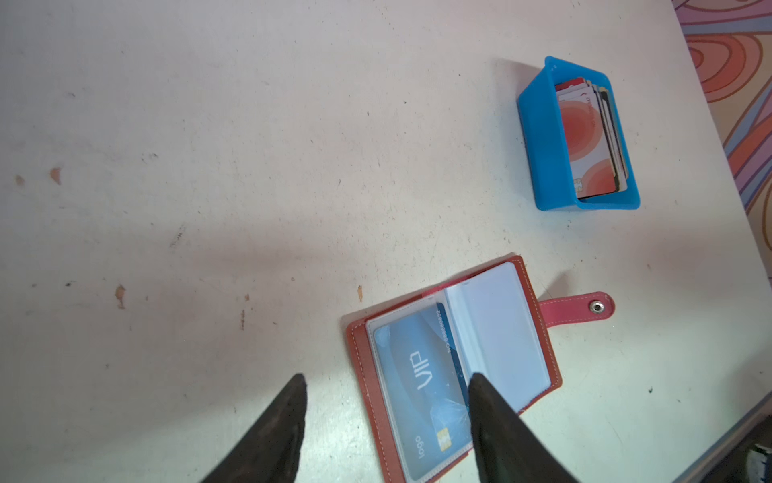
Q1. How far forward until the jaws are level with the blue card at (417, 388)?
[1] 0.6 inches [2] 1.1 inches [3] 2.0 inches
A1. [3]

Q2. Right or left: which way to slide the gripper toward the blue card at (417, 388)?
[1] right [2] left
A2. [1]

